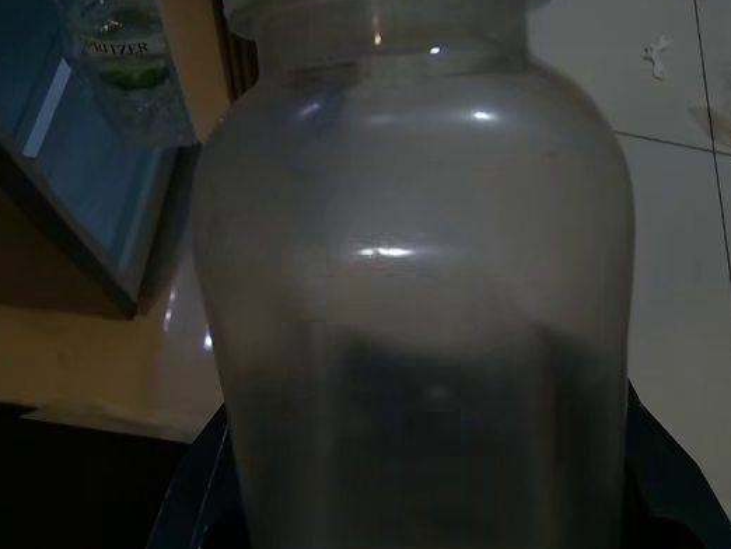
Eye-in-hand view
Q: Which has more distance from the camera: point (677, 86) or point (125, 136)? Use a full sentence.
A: Comparing how far point (125, 136) and point (677, 86) are from the camera, the farther is point (677, 86).
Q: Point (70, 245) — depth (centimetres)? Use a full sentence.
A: Point (70, 245) sits 49.4 centimeters from the camera.
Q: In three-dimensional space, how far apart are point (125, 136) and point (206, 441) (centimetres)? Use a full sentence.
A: The 3D distance between point (125, 136) and point (206, 441) comes to 38.6 centimeters.
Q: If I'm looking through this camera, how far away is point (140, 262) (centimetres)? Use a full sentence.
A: Relative to the camera, point (140, 262) sits at a depth of 67.3 centimeters.
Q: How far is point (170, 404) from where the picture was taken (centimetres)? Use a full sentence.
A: The depth at point (170, 404) is 66.8 centimeters.
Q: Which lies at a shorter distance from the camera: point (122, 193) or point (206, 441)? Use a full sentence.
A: Looking at point (122, 193) and point (206, 441), the camera sits closer to point (206, 441).
